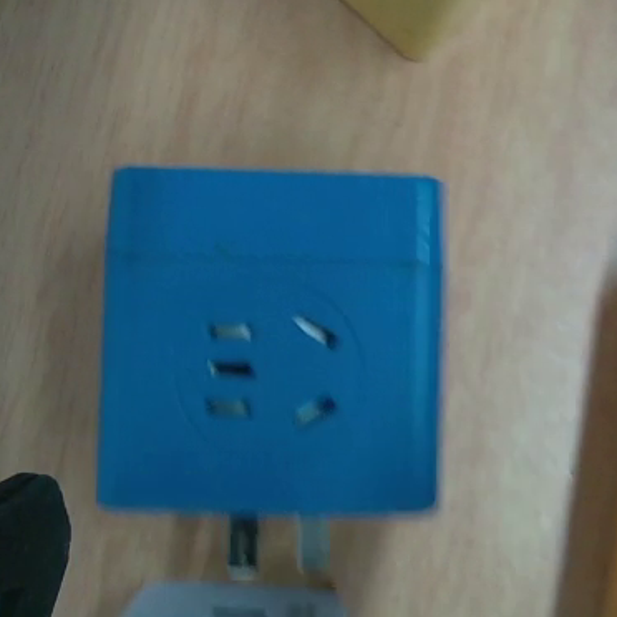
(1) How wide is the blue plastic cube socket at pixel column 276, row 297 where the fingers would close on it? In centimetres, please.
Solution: About 5.6 centimetres
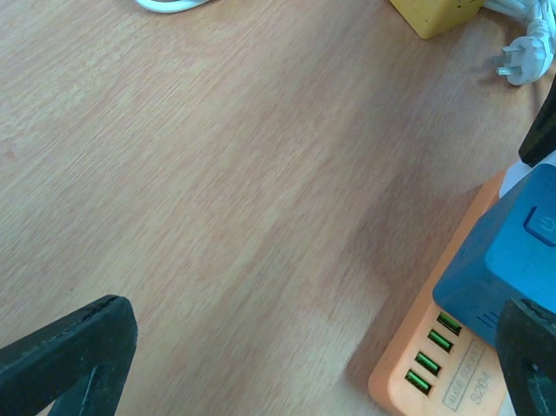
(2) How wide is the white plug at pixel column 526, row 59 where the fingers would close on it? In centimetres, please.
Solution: About 4.3 centimetres
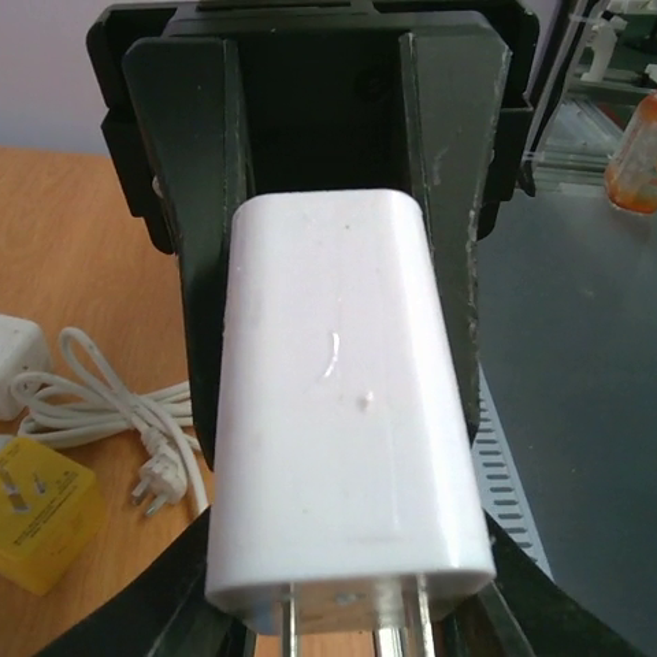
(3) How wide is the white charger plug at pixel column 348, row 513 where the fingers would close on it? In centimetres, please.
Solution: About 2.7 centimetres
